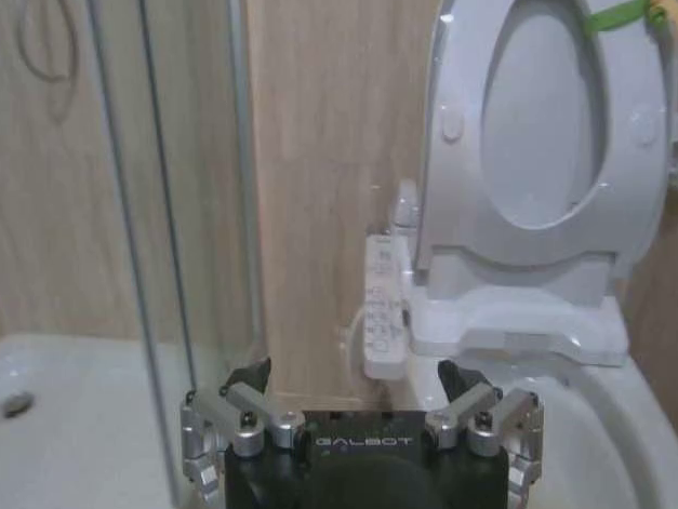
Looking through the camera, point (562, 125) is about 0.611 m away.
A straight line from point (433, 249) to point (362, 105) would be 0.384 m long.
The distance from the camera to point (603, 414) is 0.574 m.
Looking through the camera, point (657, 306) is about 0.872 m away.
